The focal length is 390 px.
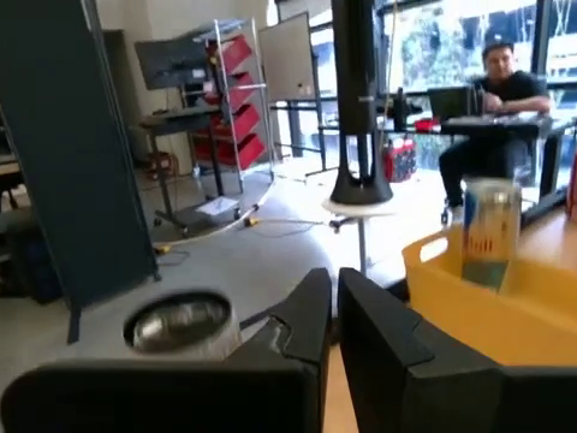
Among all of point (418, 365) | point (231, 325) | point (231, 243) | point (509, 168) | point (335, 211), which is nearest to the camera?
point (418, 365)

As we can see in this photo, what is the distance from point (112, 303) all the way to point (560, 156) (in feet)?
9.045

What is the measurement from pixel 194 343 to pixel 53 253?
2265 millimetres

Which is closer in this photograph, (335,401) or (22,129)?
(335,401)

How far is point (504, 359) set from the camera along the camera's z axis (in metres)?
0.335

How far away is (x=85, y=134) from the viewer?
2071 mm

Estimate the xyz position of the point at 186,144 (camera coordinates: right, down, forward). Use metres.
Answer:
(-1.308, -0.919, 5.017)

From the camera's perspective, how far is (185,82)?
285.5 centimetres

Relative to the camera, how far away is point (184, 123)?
3232 mm

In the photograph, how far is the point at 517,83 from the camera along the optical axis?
2671 millimetres

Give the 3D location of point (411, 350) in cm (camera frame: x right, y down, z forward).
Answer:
(2.0, 2.1, 6.2)

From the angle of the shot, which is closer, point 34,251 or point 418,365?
point 418,365

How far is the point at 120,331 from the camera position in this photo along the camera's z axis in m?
2.038

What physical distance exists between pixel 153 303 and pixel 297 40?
13.633ft

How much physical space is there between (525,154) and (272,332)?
9.731 ft

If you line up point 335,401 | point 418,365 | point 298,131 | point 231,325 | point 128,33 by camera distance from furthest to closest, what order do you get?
1. point 298,131
2. point 128,33
3. point 335,401
4. point 231,325
5. point 418,365

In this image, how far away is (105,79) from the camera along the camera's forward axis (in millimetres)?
2087

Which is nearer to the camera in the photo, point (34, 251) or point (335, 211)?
point (335, 211)

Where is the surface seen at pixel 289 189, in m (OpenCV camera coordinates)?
(0.005, -0.300, 4.341)

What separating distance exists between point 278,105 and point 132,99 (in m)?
1.805

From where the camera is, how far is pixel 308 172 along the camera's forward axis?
4.704 metres

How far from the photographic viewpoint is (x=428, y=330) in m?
0.069

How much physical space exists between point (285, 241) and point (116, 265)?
47.75 inches
